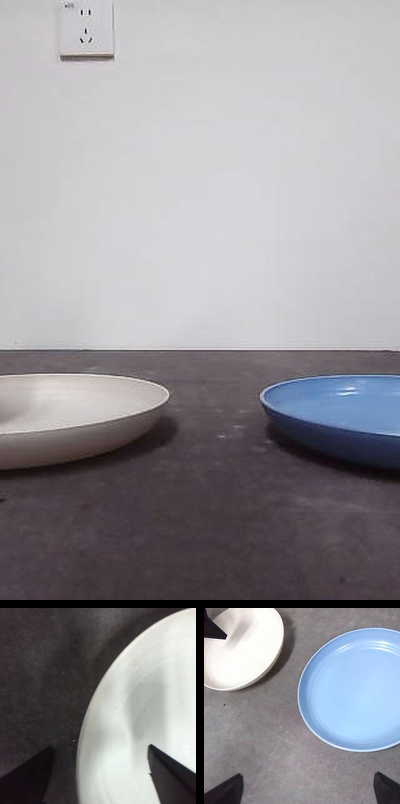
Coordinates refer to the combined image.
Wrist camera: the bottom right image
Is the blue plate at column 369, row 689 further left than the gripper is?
no
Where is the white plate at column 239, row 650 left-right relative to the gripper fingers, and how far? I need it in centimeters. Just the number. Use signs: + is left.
13.9
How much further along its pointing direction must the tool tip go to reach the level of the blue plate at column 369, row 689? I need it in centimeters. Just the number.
24.1
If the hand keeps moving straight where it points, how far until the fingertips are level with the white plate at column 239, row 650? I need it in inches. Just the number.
15.0
